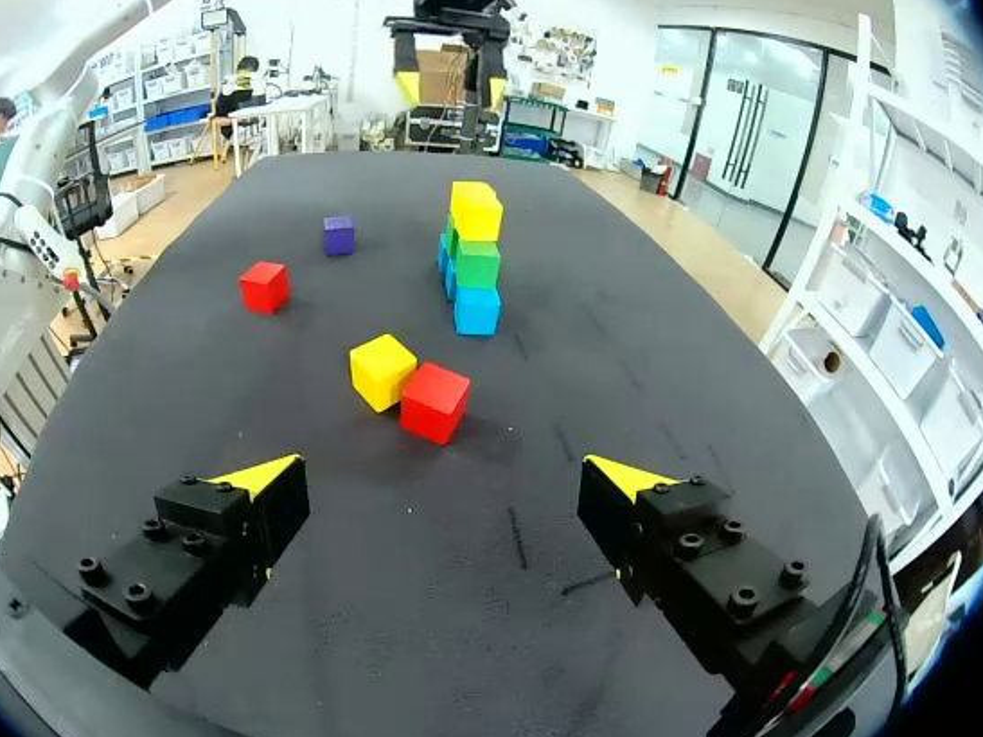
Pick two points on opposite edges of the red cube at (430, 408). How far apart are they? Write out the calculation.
Physical size ≈ 4.1 cm
Endpoints: (419, 435), (447, 371)
Size in the image = sqrt((447 - 419)^2 + (435 - 371)^2) = 70 px
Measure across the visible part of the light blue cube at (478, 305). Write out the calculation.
Physical size ≈ 3.6 cm
Endpoints: (478, 288), (478, 335)
Size in the image = 335 - 288 = 47 px
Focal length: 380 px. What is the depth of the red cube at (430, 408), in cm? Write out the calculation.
Depth = focal length * physical size / size in the image = 380 * 4.1 / 70 = 22.3 cm
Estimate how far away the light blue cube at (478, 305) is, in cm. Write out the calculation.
Depth = focal length * physical size / size in the image = 380 * 3.6 / 47 = 29.1 cm
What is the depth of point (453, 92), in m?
3.465
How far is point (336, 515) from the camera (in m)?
0.170
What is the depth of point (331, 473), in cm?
18.8
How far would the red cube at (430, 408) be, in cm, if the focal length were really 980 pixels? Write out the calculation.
Depth = focal length * physical size / size in the image = 980 * 4.1 / 70 = 57.4 cm
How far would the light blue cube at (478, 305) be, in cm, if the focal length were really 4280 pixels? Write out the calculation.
Depth = focal length * physical size / size in the image = 4280 * 3.6 / 47 = 327.8 cm
